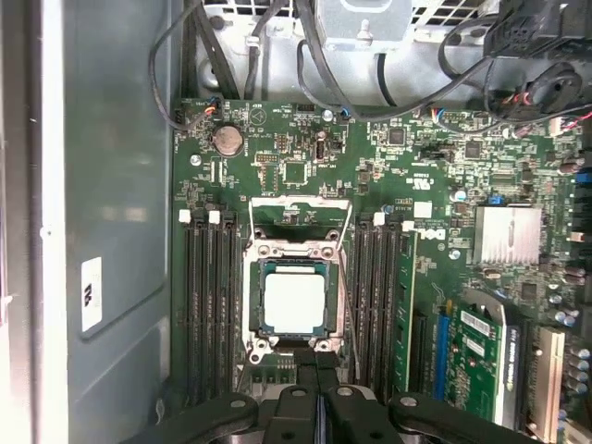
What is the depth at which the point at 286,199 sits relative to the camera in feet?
0.889

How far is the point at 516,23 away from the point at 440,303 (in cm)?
19.3

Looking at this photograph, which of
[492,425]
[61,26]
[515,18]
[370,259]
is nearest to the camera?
[492,425]

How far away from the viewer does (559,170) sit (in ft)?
0.921

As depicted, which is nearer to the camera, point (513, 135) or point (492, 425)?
point (492, 425)

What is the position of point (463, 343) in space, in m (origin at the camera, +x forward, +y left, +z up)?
(0.252, -0.117, -0.081)

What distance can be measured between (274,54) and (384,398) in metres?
0.281

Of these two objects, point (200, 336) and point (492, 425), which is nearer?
point (492, 425)

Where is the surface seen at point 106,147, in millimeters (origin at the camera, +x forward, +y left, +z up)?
(174, 90, 38)

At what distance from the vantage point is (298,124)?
272mm

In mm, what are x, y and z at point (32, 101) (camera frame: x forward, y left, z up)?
(119, 86, 41)

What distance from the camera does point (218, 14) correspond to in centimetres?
27.0

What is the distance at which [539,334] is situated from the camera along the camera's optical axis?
0.285 metres

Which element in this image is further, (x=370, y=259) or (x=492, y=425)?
(x=370, y=259)

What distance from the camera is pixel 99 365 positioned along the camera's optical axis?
0.174 m

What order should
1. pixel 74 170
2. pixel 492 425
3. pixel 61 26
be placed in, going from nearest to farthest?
pixel 492 425 < pixel 61 26 < pixel 74 170

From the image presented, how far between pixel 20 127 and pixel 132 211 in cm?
9.2

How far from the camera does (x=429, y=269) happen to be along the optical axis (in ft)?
0.930

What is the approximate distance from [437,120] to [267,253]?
0.506 ft

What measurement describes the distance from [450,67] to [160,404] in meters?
0.321

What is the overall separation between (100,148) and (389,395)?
0.860 feet

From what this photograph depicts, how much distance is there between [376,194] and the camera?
0.278m

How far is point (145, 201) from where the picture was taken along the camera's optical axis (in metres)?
0.228
